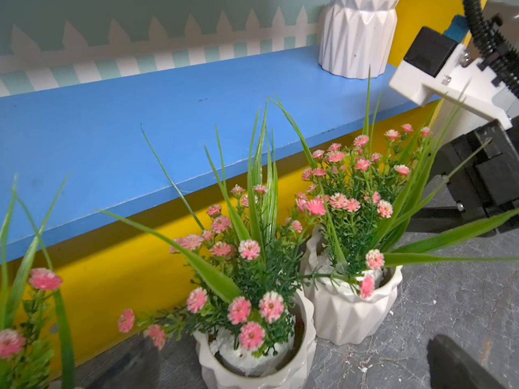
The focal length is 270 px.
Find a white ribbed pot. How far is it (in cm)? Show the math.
Pixel: (359, 18)
Edges: (322, 28), (393, 38)
Apparent size = √((393 - 322)² + (38 - 28)²) = 72 px
True size ≈ 8.6 cm
Depth = focal length × true size / apparent size = 270 × 8.6 / 72 = 32.2 cm
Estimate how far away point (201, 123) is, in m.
0.247
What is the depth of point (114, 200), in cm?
17.5
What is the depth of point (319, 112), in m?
0.274
